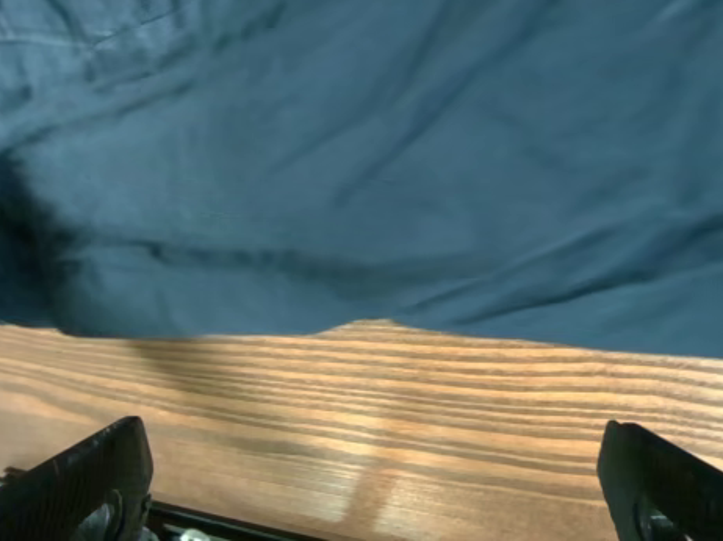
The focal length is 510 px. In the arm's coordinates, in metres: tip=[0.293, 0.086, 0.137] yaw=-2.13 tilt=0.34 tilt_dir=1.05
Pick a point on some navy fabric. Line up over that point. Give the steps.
Navy fabric: at (535, 158)
Going straight down, the gripper lands at: (501, 201)
Error right in the picture ≈ 0.012 m
Error up in the picture ≈ 0.020 m
Picture right, in the arm's axes = (cos(yaw), sin(yaw)) = (cos(-2.13), sin(-2.13)) = (-0.531, -0.848)
Picture up, in the arm's axes = (-sin(yaw), cos(yaw)) = (0.848, -0.531)
Move = error right × picture right + error up × picture up = 0.012 × (-0.531, -0.848) + 0.020 × (0.848, -0.531) = (0.011, -0.021) m
New position = tip + move = (0.293, 0.086) + (0.011, -0.021) = (0.304, 0.065) m
Length of the move = √(0.011² + (-0.021)²) = 0.024 m
Already lined up (within 0.02 m)? 0.024 ≥ 0.02, so no
